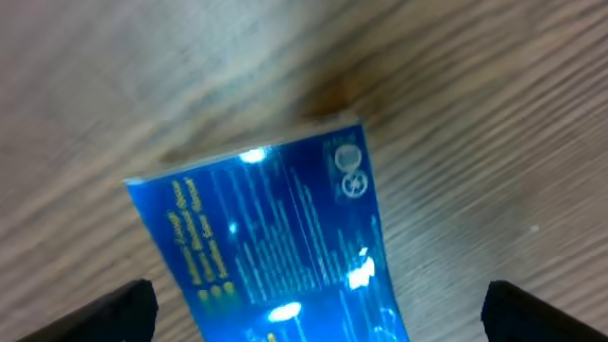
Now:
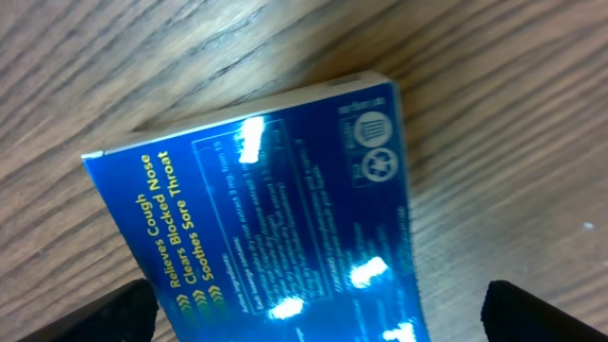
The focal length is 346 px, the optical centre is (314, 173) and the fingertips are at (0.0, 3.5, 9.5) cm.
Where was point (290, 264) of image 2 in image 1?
[288, 263]
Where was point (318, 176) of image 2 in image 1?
[308, 194]
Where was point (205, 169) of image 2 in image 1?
[221, 191]
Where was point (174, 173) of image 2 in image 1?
[198, 195]
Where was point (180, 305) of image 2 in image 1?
[200, 298]
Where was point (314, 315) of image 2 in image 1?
[308, 305]
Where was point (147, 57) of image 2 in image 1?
[172, 105]
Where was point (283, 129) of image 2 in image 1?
[280, 159]
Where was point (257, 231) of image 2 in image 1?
[262, 237]
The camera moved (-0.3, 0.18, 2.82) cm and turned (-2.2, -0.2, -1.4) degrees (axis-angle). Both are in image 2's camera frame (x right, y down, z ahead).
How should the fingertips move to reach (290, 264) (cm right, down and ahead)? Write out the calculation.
In image 1: (288, 263)
Lens distortion: small
Without the rotation = (288, 263) rotated by (2.2, 0.2, 1.4) degrees = (287, 248)
Disparity in y = 248 - 264 = -16 px
Pixels from centre = 248 - 173 = 75 px
Depth = (focal length × move down - pixels from centre × move ahead) / disparity = (346 × 0.18 - 75 × 2.82) / (-16) = (62.28 - 211.5) / (-16) = -149.22 / (-16) = 9.3 cm
Right of the camera = (x - centre x) × depth / focal length = (290 - 314) × 9.3 / 346 = -0.6 cm
Down from the camera = (y - centre y) × depth / focal length = (264 - 173) × 9.3 / 346 = 2.4 cm
Offset = (right, down, depth) - fingertips = (-0.6, 2.4, 9.3) - (0.0, 3.5, 9.5) = (-0.6, -1.1, -0.2) cm
Between the fingers? yes
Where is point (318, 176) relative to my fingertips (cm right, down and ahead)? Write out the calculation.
In image 1: (308, 194)
Lens distortion: small
Without the rotation = (308, 194) rotated by (2.2, 0.2, 1.4) degrees = (309, 181)
Disparity in x = 309 - 318 = -9 px, too small to triangulate
Depth ≈ 8.9 cm
Right of the camera = (x - centre x) × depth / focal length = (318 - 314) × 8.9 / 346 = 0.1 cm
Down from the camera = (y - centre y) × depth / focal length = (176 - 173) × 8.9 / 346 = 0.1 cm
Offset = (right, down, depth) - fingertips = (0.1, 0.1, 8.9) - (0.0, 3.5, 9.5) = (0.1, -3.4, -0.6) cm
Between the fingers? no
